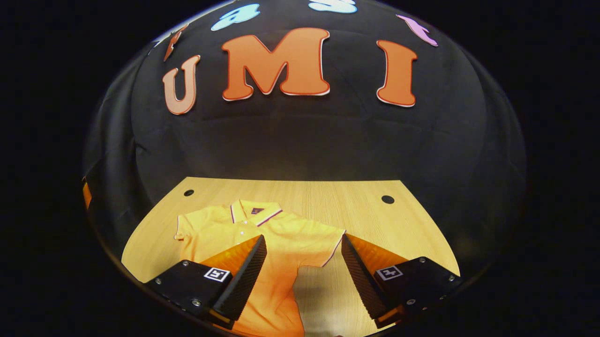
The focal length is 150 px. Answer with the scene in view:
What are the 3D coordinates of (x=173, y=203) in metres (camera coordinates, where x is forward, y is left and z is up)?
(0.443, 0.522, -0.142)

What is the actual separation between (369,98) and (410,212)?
1.431 ft

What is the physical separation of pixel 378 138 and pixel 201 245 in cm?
67.8

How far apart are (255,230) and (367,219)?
318 mm

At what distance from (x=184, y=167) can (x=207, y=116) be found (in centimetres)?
35.5

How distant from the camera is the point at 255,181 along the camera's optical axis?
2.065ft

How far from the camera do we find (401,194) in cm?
48.2

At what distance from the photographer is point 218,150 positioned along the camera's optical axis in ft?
1.815

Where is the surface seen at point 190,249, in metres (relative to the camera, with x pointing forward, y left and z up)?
(0.268, 0.294, -0.230)

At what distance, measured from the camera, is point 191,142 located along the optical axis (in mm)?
524

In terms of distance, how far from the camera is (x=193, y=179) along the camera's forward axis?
2.094 ft

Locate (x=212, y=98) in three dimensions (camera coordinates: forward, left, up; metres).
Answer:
(0.407, 0.314, 0.302)

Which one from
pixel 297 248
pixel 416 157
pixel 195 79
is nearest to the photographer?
pixel 297 248

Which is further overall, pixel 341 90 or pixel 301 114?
pixel 301 114

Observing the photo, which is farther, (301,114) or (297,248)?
(301,114)

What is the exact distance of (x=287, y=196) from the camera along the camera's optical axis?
528 mm

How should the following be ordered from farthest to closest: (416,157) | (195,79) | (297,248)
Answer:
(416,157) > (195,79) > (297,248)

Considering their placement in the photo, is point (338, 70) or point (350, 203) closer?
point (338, 70)

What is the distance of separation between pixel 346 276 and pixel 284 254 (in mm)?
148

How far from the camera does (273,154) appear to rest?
0.555m

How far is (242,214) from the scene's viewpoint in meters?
0.427

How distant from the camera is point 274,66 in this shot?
0.341m

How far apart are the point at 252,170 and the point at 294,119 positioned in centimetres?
29.7
